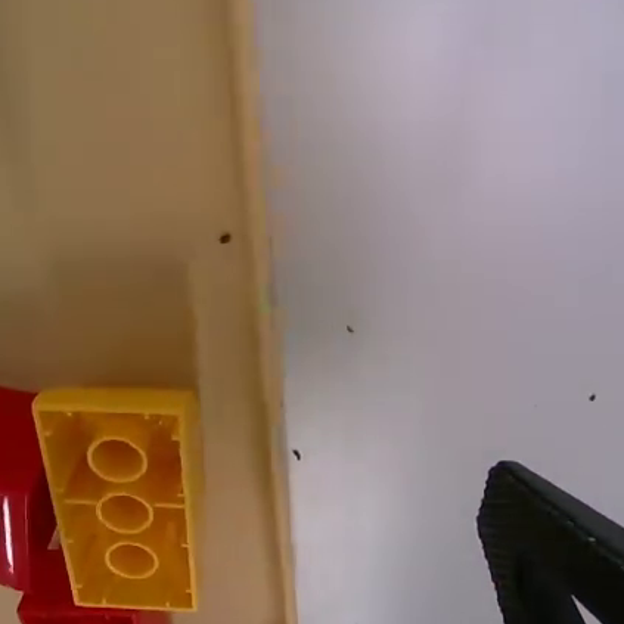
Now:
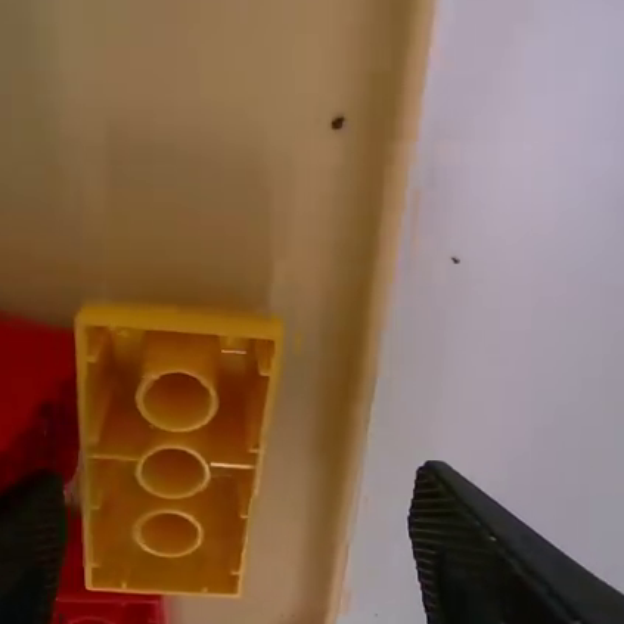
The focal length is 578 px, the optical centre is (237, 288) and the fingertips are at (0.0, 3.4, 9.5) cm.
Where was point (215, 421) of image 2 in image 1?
[148, 474]
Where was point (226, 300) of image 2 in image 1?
[163, 371]
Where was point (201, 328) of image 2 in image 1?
[124, 407]
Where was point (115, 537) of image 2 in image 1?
[92, 564]
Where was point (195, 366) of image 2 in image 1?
[126, 434]
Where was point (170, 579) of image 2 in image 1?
[139, 596]
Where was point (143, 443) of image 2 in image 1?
[99, 491]
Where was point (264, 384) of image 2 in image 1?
[177, 445]
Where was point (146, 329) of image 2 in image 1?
[84, 411]
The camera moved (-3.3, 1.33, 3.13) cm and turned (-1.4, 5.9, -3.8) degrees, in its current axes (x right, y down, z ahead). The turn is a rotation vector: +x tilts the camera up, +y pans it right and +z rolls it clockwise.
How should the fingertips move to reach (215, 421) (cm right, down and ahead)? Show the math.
Same point in image 1: (148, 474)
Lens distortion: small
Without the rotation = (148, 474) rotated by (1.4, -5.9, 3.8) degrees = (75, 454)
Shift in x = 75 - 215 = -140 px
Pixels from centre = 75 - 237 = -162 px
Depth = (focal length * move right - pixels from centre * move ahead) / shift = (578 * (-3.3) - (-162) * 3.13) / (-140) = (-1907.4 - (-507.06)) / (-140) = -1400.34 / (-140) = 10.0 cm
Right of the camera = (x - centre x) * depth / focal length = (215 - 237) * 10.0 / 578 = -0.4 cm
Down from the camera = (y - centre y) * depth / focal length = (421 - 288) * 10.0 / 578 = 2.3 cm
From the fingertips = (right, down, depth) - fingertips = (-0.4, 2.3, 10.0) - (0.0, 3.4, 9.5) = (-0.4, -1.1, 0.5) cm
Between the fingers? maybe
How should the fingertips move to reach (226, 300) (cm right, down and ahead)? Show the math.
Same point in image 1: (163, 371)
Lens distortion: small
Without the rotation = (163, 371) rotated by (1.4, -5.9, 3.8) degrees = (97, 351)
Shift in x = 97 - 226 = -129 px
Pixels from centre = 97 - 237 = -140 px
Depth = (focal length * move right - pixels from centre * move ahead) / shift = (578 * (-3.3) - (-140) * 3.13) / (-129) = (-1907.4 - (-438.2)) / (-129) = -1469.2 / (-129) = 11.4 cm
Right of the camera = (x - centre x) * depth / focal length = (226 - 237) * 11.4 / 578 = -0.2 cm
Down from the camera = (y - centre y) * depth / focal length = (300 - 288) * 11.4 / 578 = 0.2 cm
From the fingertips = (right, down, depth) - fingertips = (-0.2, 0.2, 11.4) - (0.0, 3.4, 9.5) = (-0.2, -3.2, 1.9) cm
Between the fingers? no
